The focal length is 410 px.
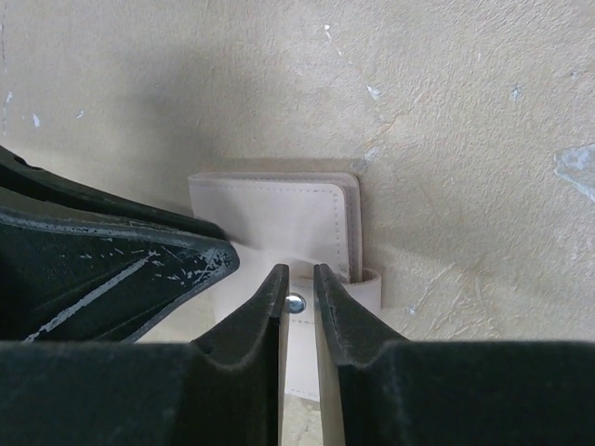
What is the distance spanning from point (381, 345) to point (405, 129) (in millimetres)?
92

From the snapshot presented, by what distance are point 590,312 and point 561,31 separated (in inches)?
3.71

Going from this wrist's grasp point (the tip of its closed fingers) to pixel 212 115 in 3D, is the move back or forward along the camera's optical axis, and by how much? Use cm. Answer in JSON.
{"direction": "forward", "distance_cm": 2.7}

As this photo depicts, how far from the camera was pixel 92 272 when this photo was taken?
0.448ft

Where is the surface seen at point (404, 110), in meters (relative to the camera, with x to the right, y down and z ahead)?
(0.038, -0.040, 0.142)

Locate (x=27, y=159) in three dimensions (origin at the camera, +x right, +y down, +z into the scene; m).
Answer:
(-0.161, -0.038, 0.242)

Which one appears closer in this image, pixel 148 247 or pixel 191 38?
pixel 148 247

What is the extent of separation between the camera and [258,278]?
0.181 meters

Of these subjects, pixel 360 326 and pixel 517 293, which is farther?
pixel 517 293

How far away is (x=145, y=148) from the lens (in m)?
0.199

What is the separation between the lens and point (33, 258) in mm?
126

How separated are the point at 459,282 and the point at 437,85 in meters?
0.074

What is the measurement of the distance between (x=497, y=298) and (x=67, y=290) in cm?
15.4

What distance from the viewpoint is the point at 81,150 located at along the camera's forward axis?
0.721 feet

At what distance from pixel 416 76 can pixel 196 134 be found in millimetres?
98

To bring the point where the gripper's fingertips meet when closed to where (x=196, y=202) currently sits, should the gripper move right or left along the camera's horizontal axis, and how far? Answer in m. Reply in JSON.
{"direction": "left", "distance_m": 0.047}

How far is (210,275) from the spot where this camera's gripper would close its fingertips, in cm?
3.7

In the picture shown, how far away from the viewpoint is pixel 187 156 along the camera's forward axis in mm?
190

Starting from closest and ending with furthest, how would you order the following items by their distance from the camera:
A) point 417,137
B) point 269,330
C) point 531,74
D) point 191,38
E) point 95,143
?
point 269,330, point 531,74, point 417,137, point 191,38, point 95,143

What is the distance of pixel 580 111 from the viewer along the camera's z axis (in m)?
0.120

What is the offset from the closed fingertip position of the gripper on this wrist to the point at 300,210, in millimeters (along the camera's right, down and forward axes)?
(0, -23, 8)

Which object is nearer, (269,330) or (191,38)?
(269,330)

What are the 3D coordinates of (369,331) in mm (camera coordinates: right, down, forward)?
(15, 23, 83)

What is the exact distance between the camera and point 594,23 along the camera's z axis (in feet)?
0.365

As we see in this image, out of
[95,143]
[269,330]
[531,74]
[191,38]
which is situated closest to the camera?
[269,330]

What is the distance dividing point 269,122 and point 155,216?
59 mm

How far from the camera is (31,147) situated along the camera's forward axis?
0.778 ft
